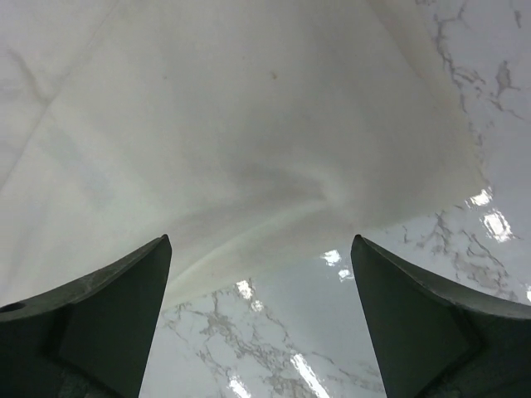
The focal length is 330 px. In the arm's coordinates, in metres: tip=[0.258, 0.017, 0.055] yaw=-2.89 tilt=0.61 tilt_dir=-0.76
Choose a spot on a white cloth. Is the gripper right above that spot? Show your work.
White cloth: pixel (257, 132)
Spot straight below the gripper: (287, 210)
Error right in the image ~ -0.017 m
Error up in the image ~ 0.044 m
Image right, in the arm's axes = (cos(yaw), sin(yaw)) = (cos(-2.89), sin(-2.89)) = (-0.969, -0.249)
Image up, in the arm's axes = (-sin(yaw), cos(yaw)) = (0.249, -0.969)
Move = error right * image right + error up * image up = -0.017 * (-0.969, -0.249) + 0.044 * (0.249, -0.969) = (0.027, -0.038) m
Target = tip + move = (0.258, 0.017) + (0.027, -0.038) = (0.285, -0.021) m
Distance to move = sqrt(0.027**2 + (-0.038)**2) = 0.047 m
Lined up (within 0.02 m)? 0.047 >= 0.02, so no
